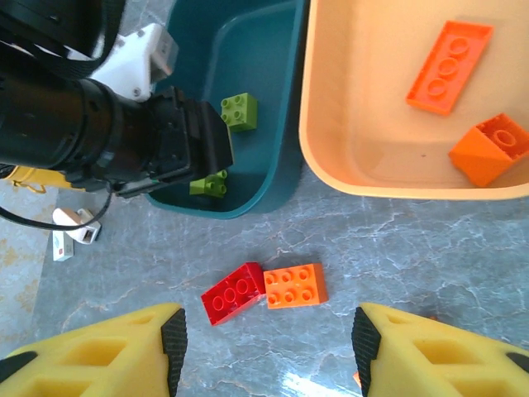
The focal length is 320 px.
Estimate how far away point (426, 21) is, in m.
0.26
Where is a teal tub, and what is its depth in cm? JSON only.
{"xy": [241, 45], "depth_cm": 36.1}
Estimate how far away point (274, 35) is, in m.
0.34
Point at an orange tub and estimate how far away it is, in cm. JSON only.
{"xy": [369, 145], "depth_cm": 26.5}
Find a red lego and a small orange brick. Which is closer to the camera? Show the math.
Red lego: pixel (241, 289), depth ~ 29.3 cm
Small orange brick: pixel (298, 285), depth ~ 26.3 cm
Comparison: 26.3 < 29.3
Closer to the camera: small orange brick
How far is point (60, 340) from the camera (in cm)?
6.7
